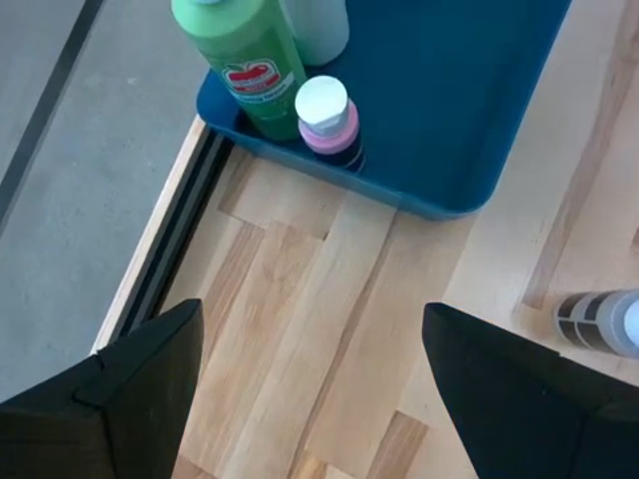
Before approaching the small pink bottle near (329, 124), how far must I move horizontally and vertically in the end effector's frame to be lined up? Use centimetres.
right: 1.7, up: 3.8
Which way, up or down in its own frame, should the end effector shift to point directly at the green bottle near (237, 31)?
up
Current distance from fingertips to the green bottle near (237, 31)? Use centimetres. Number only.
14.9
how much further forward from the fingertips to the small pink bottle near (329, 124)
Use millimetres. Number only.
131
